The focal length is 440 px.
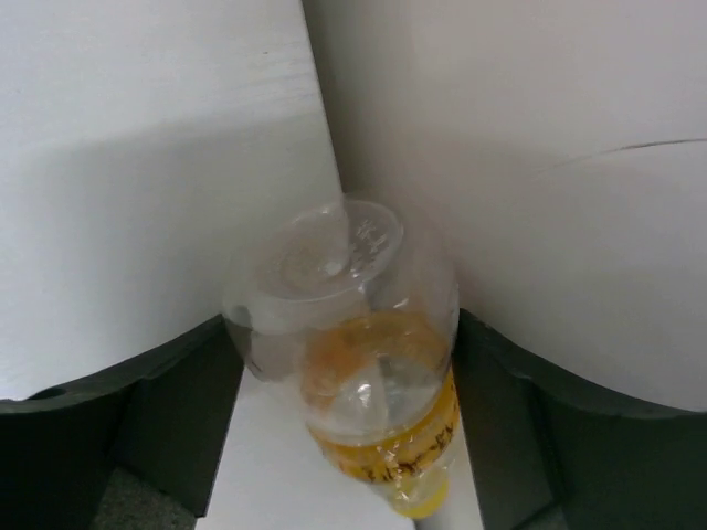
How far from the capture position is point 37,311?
0.114 metres

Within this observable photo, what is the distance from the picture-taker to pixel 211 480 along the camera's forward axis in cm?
11.9

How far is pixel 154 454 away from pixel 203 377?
0.027 meters

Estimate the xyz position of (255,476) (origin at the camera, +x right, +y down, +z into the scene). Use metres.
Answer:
(-0.044, 0.087, 0.174)

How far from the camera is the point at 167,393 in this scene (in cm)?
9.2

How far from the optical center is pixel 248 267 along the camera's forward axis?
0.139 metres

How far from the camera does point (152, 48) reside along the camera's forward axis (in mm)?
110

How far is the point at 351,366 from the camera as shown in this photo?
4.80 inches

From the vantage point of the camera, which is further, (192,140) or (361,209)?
(361,209)

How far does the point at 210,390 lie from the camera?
4.58 inches

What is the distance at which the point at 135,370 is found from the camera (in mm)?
90

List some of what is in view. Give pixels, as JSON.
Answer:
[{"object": "clear yellow-labelled bottle", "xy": [344, 320]}]

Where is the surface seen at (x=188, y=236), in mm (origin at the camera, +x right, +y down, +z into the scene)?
(-53, -8, 130)

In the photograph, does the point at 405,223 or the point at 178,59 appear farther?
the point at 405,223

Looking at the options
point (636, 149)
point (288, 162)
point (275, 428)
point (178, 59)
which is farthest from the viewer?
point (275, 428)

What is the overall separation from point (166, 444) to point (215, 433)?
0.100 ft

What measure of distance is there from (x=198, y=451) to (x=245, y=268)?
0.180 ft

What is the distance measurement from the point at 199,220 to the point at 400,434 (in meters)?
0.090
